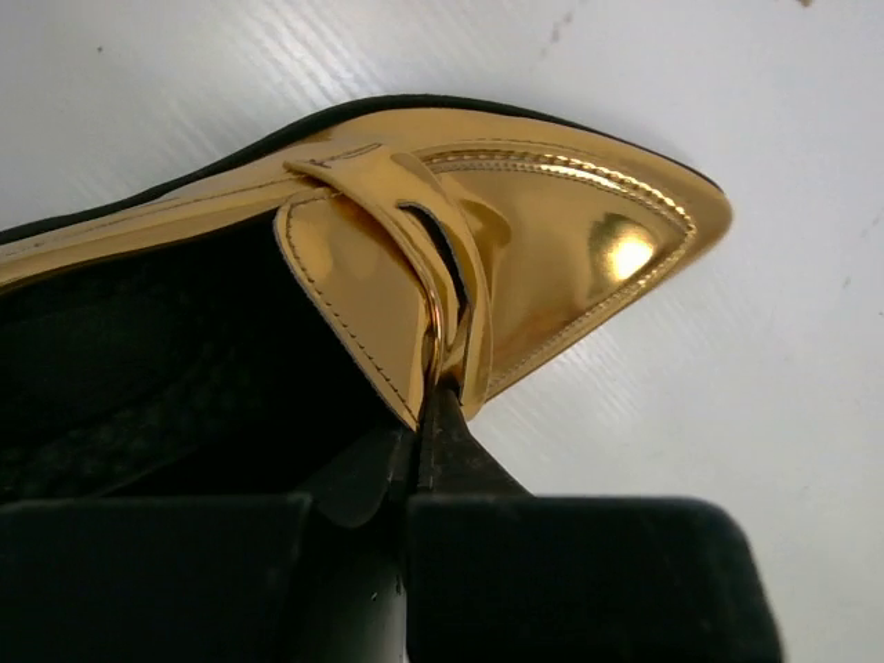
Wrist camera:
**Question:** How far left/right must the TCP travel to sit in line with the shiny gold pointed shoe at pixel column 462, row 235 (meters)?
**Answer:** 0.010 meters to the right.

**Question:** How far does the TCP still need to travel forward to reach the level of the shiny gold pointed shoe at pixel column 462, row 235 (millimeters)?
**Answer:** 33 millimeters.

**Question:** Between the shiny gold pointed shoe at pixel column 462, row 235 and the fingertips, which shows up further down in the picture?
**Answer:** The fingertips.

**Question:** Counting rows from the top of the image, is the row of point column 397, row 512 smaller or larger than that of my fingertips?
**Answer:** Larger.

